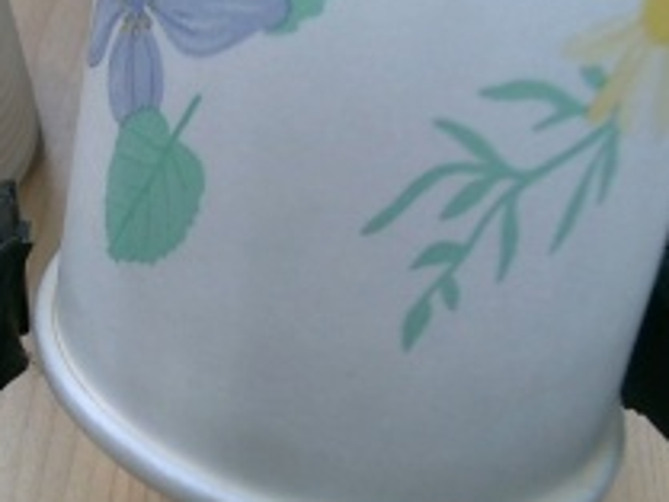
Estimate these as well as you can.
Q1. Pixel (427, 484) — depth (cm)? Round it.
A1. approximately 7 centimeters

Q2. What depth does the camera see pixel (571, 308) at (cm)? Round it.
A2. approximately 6 centimeters

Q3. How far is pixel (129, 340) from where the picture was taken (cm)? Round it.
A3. approximately 7 centimeters

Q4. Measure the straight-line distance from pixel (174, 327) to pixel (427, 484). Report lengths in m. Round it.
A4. approximately 0.03 meters

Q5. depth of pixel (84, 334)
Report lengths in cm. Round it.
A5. approximately 7 centimeters

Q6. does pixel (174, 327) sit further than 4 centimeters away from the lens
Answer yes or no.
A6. yes

